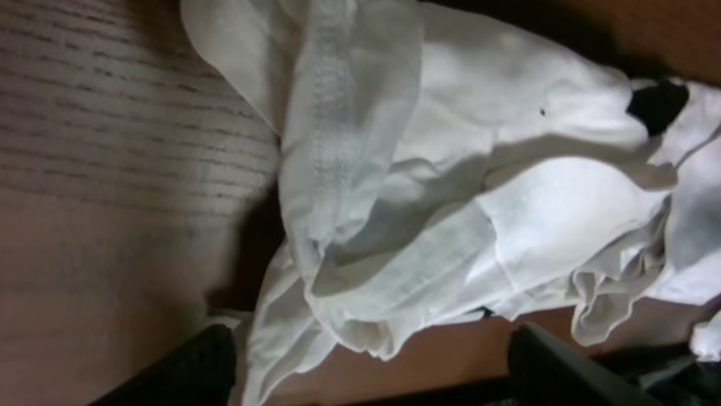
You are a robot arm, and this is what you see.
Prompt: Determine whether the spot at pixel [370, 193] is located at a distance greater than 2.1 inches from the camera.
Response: Yes

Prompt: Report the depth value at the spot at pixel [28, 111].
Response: Approximately 0.118 meters.

